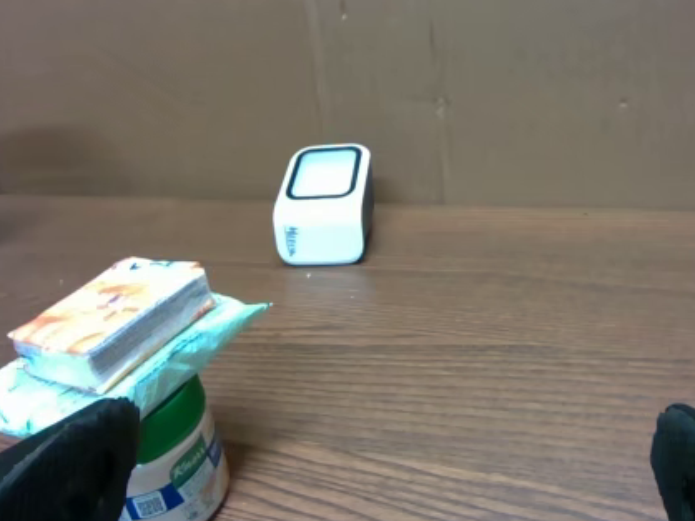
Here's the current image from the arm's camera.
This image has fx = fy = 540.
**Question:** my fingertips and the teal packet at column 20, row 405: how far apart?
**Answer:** 8.5 in

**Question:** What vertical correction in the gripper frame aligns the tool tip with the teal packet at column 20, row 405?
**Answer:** 3.7 in down

